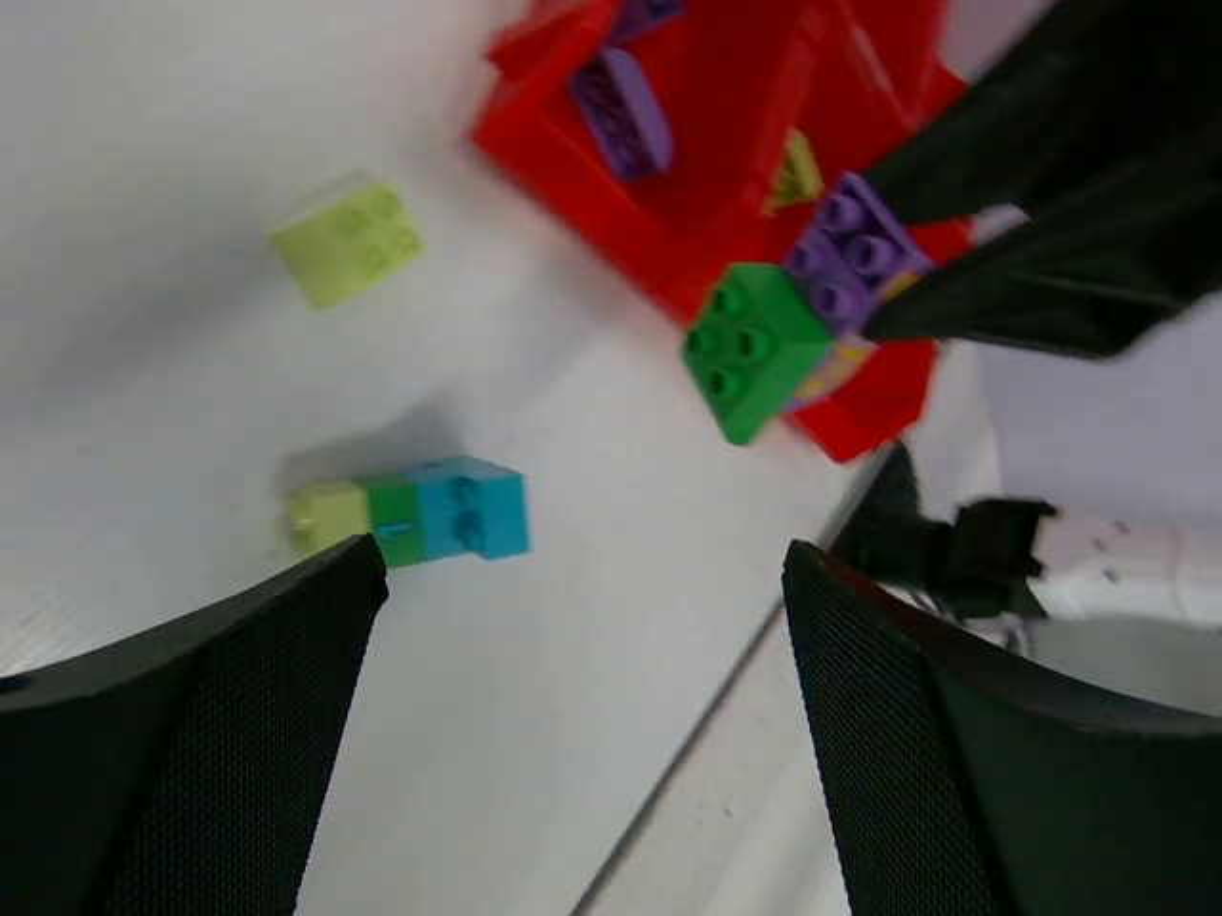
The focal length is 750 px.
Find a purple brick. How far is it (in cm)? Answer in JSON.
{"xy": [856, 249], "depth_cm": 18.5}
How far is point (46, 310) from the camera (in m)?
0.23
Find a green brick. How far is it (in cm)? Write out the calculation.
Location: (751, 353)
Edges: (701, 391), (805, 297)
Size in pixels = √((805 - 701)² + (391 - 297)²) = 140 px
True size ≈ 3.7 cm
Distance = focal length · true size / size in pixels = 750 · 3.7 / 140 = 19.8 cm
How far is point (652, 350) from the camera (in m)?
0.43
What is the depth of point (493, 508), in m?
0.28
